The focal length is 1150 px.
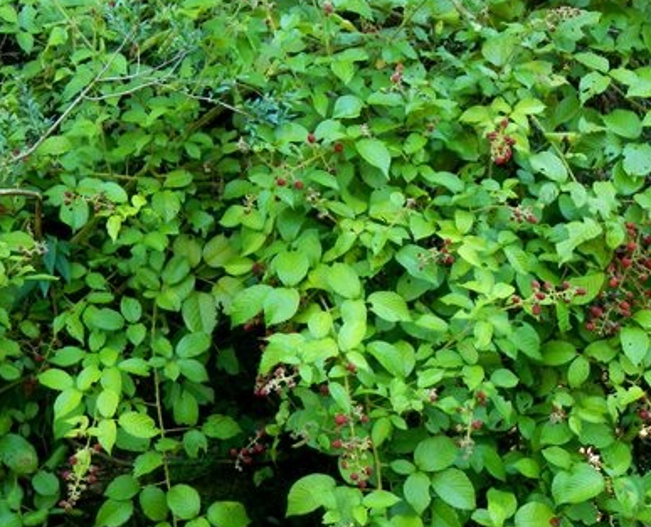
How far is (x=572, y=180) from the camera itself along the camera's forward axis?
2.40 meters

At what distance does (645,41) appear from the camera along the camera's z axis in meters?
2.59

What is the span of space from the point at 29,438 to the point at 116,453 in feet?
0.70

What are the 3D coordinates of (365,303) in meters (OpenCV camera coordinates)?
(0.08, 0.08, 2.30)

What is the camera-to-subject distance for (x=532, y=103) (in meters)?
2.37

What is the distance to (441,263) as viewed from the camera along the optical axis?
2415mm

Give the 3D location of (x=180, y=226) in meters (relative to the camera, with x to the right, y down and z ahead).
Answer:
(-0.33, -0.08, 2.60)

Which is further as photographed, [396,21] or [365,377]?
[396,21]

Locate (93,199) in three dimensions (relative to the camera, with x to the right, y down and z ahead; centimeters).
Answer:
(-49, -14, 241)

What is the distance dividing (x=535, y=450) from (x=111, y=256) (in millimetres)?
1019

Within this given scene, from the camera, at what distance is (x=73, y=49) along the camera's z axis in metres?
2.73

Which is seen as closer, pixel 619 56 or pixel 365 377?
pixel 365 377

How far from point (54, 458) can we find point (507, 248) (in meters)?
1.09

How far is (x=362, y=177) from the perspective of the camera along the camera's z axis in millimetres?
2437

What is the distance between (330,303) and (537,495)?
1.83 feet

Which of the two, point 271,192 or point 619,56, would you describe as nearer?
point 271,192

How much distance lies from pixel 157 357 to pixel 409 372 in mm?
560

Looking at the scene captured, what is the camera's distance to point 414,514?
218 centimetres

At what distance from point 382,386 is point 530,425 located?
0.35m

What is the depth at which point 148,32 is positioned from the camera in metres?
2.70

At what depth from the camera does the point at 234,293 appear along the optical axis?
2.47 metres
